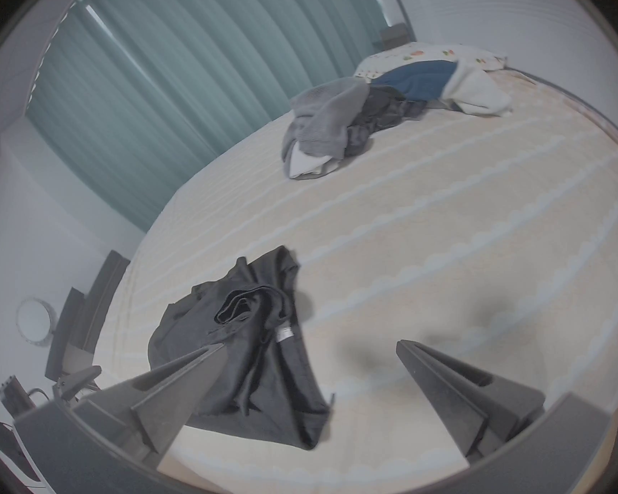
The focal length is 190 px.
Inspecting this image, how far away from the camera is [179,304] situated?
11.51 inches

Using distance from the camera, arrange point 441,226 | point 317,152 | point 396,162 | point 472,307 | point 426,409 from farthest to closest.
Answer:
point 317,152 → point 396,162 → point 441,226 → point 472,307 → point 426,409

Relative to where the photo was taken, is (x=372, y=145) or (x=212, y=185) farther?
(x=212, y=185)

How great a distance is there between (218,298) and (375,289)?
0.206 metres

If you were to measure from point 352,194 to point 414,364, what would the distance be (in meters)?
0.238

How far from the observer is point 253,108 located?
1190mm

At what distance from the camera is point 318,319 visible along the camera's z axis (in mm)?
183

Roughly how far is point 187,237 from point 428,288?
0.594m

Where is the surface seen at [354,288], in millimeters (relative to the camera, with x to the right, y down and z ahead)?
(46, 42, 185)

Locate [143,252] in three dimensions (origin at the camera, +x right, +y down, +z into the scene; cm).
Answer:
(-85.7, 1.9, 77.1)

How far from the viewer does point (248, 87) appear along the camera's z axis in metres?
1.069

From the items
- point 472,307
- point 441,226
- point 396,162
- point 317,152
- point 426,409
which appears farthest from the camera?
point 317,152

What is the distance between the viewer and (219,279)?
0.301 metres

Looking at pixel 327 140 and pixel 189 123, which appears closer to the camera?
pixel 327 140

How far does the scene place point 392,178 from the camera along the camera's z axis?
24.8cm

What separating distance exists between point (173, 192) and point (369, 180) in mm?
2105

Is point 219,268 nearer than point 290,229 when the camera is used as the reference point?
No

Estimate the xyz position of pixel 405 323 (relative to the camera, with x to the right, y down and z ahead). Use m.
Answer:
(0.083, 0.065, 0.142)

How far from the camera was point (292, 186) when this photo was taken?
0.362m

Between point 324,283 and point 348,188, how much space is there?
15.6 cm

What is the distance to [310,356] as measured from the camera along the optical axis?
0.535 ft

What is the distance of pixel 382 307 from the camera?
0.526ft

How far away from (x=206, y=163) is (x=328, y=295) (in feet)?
5.851
